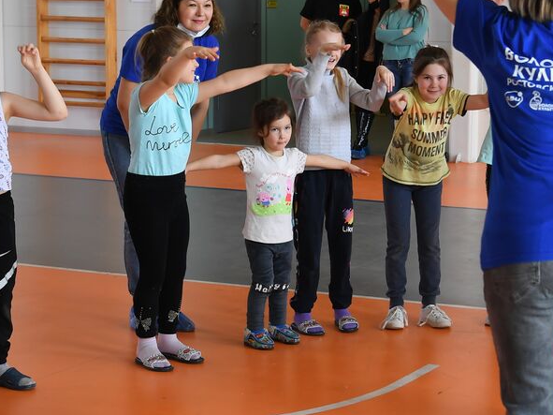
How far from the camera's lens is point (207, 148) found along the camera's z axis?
519 inches

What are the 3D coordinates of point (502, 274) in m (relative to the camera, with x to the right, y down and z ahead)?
(0.55, 0.16, 2.96)

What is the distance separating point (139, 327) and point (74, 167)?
6.63 m

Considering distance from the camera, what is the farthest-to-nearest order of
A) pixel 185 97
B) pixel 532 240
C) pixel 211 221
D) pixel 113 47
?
pixel 113 47
pixel 211 221
pixel 185 97
pixel 532 240

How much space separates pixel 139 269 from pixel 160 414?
0.85m

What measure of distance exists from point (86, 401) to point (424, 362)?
1485mm

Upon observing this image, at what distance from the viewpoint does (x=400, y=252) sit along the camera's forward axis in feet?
19.5

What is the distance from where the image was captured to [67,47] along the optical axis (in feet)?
48.0

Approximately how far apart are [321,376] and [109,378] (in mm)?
890

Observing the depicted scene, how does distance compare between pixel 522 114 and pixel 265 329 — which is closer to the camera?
pixel 522 114

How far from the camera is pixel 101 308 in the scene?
658 cm

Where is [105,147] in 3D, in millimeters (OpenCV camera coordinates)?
(-782, -274, 5845)

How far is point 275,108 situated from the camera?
223 inches

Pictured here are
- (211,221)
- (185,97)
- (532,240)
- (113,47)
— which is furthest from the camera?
(113,47)

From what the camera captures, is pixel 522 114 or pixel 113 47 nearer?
pixel 522 114

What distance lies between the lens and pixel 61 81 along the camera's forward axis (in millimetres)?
14669

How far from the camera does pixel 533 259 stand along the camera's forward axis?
2899 mm

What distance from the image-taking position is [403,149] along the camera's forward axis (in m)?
5.87

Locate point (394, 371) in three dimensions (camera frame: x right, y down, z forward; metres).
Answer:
(0.51, 0.71, 5.34)

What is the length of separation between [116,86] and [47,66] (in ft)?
30.3

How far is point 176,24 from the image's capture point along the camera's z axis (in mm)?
5671

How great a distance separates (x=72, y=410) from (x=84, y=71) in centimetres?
1006
